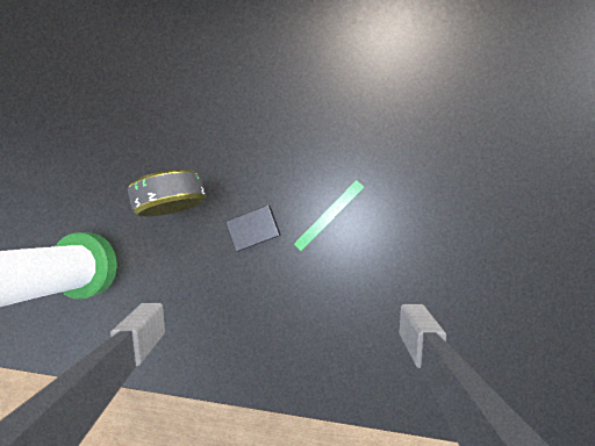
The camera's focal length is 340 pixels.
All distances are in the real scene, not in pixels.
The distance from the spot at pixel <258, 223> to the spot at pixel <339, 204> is 10.3 cm.
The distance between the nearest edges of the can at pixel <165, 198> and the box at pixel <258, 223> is 3.7 cm.
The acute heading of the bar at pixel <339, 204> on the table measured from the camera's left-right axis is 45°.
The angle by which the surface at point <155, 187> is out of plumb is 77°.
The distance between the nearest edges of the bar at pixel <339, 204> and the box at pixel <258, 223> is 2.1 cm.
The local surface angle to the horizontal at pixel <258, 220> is 0°.
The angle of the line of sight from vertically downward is 10°.
